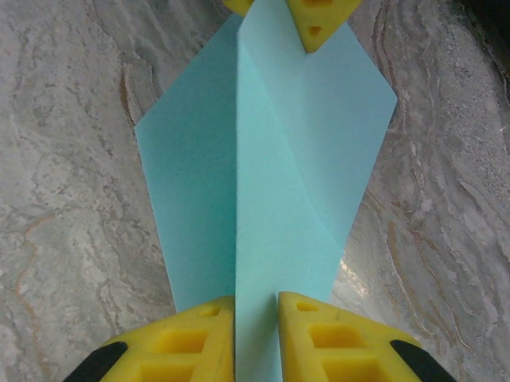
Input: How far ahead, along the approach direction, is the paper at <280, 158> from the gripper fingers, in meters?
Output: About 0.035 m.
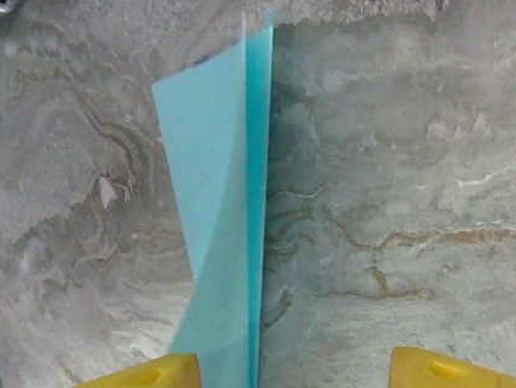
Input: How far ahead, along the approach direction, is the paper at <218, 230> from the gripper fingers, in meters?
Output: About 0.097 m.
